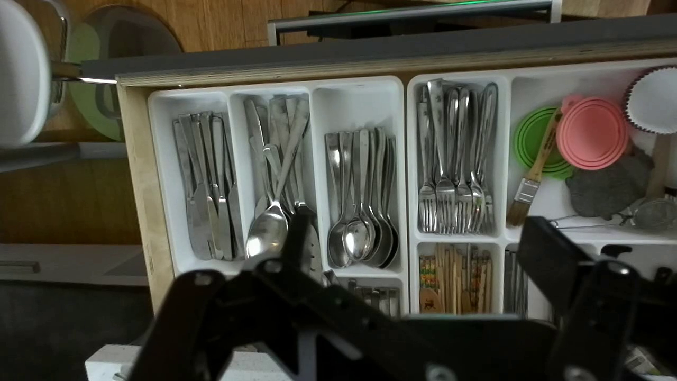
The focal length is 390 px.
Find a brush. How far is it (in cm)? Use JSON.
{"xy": [530, 184], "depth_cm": 52.3}
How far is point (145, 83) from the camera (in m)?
0.529
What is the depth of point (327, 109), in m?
0.556
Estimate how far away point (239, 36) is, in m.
1.320
